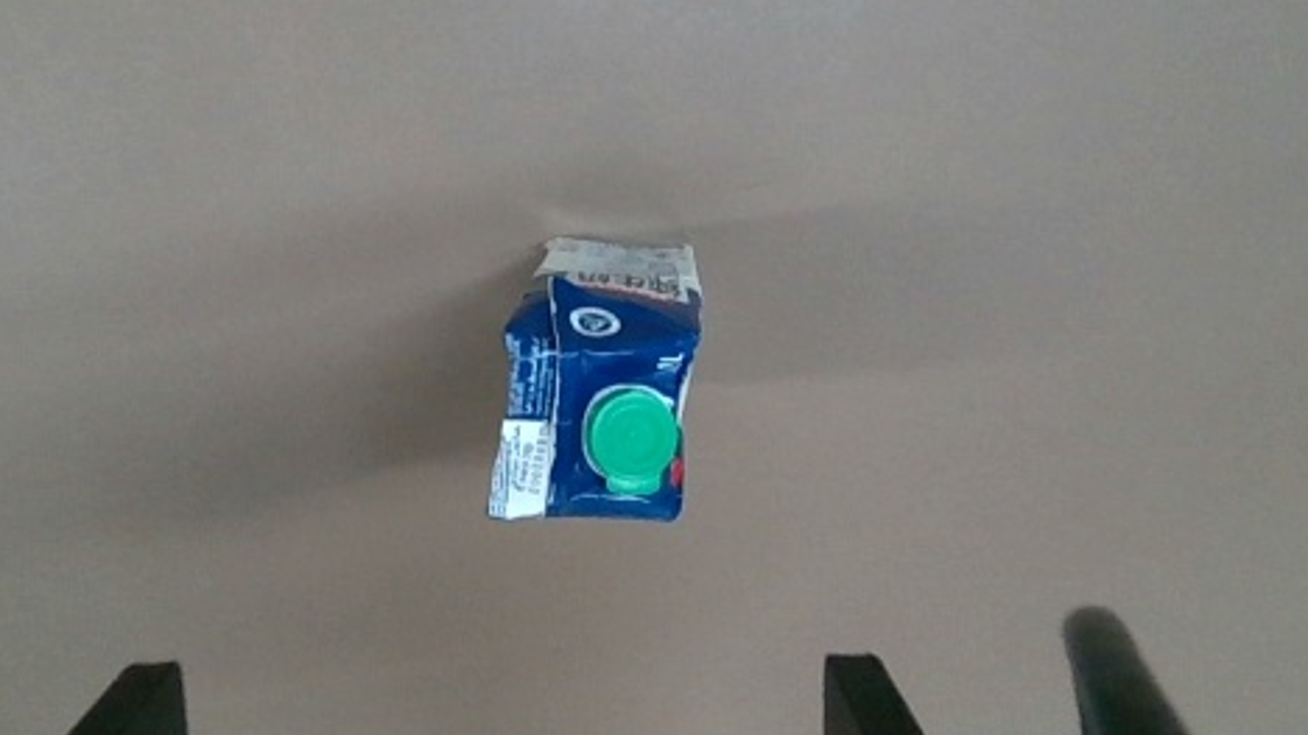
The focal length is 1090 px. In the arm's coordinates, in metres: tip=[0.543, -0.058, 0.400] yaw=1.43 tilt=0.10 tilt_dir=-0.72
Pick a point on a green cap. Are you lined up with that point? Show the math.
Green cap: at (630, 428)
Where the gripper would land: (575, 323)
Error right in the image ≈ 0.020 m
Error up in the image ≈ -0.032 m
Image right, in the arm's axes = (cos(yaw), sin(yaw)) = (cos(1.43), sin(1.43)) = (0.140, 0.990)
Image up, in the arm's axes = (-sin(yaw), cos(yaw)) = (-0.990, 0.140)
Move = error right × image right + error up × image up = 0.020 × (0.140, 0.990) + (-0.032) × (-0.990, 0.140) = (0.034, 0.015) m
Target = tip + move = (0.543, -0.058) + (0.034, 0.015) = (0.577, -0.043) m
Length of the move = √(0.034² + 0.015²) = 0.037 m
Lined up (within 0.02 m)? 0.037 ≥ 0.02, so no
